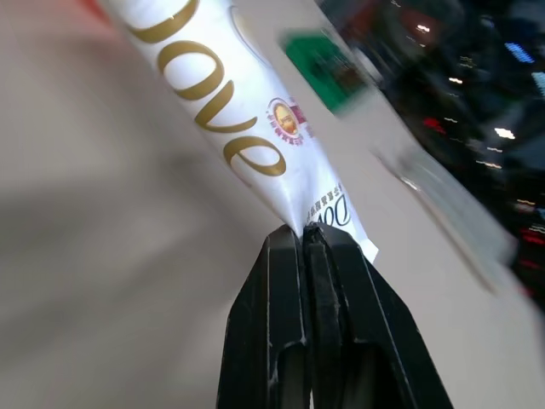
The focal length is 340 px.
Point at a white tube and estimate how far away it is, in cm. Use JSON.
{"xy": [193, 40], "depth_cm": 8.4}
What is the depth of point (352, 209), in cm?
12.3
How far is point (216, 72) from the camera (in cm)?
8.7
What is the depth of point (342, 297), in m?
0.064
